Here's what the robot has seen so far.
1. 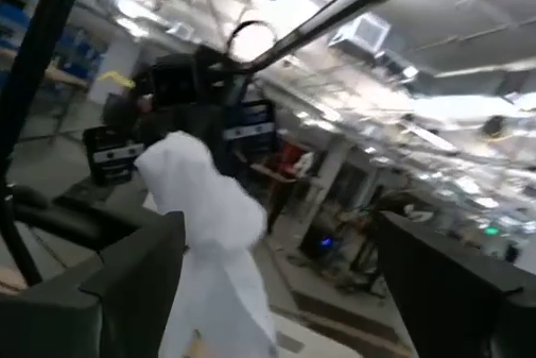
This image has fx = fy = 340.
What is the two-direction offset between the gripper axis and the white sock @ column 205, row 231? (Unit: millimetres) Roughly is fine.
39 mm left, 64 mm down.
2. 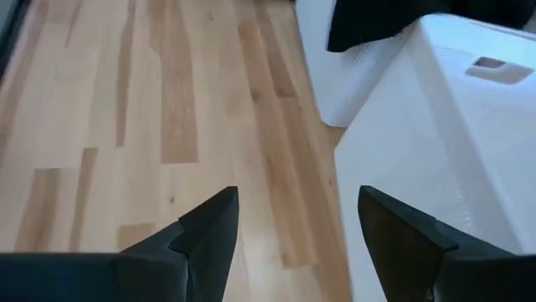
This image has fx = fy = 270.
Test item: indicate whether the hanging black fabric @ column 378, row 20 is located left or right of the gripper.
Right.
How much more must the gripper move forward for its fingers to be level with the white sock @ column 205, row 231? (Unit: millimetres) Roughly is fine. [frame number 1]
104 mm.
